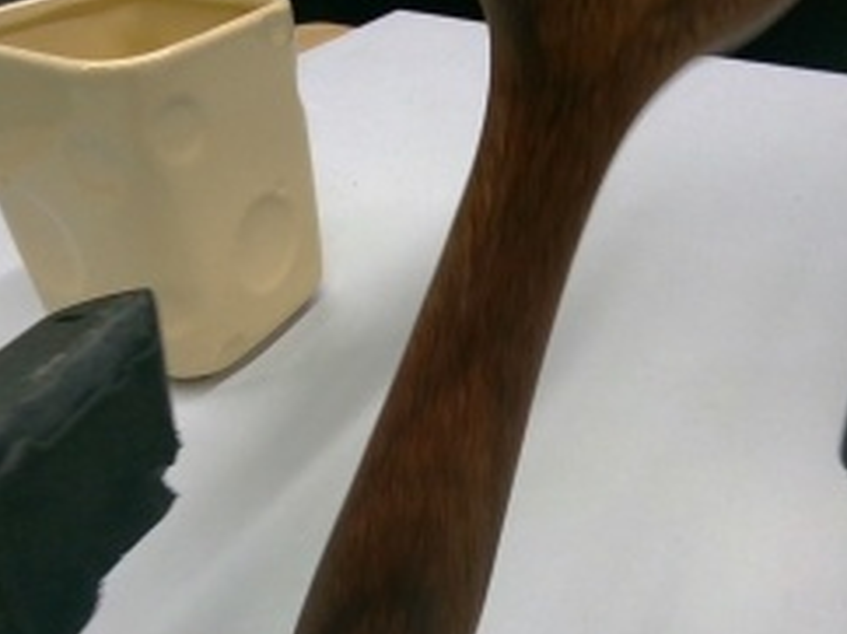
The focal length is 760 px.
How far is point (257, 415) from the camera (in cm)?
25.2
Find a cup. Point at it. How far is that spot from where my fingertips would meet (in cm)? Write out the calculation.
Where the fingertips would meet: at (523, 371), depth: about 11.2 cm
Cup: at (124, 75), depth: about 19.1 cm
Forward = object depth - fingertip depth = 19.1 - 11.2 = 7.9 cm
Right of the fingertips: about -9.4 cm
Down from the fingertips: about -7.3 cm
Distance = sqrt(forward^2 + right^2 + down^2) = sqrt(7.9^2 + (-9.4)^2 + (-7.3)^2) = 14.3 cm
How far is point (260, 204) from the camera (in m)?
0.244
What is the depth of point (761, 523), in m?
0.216
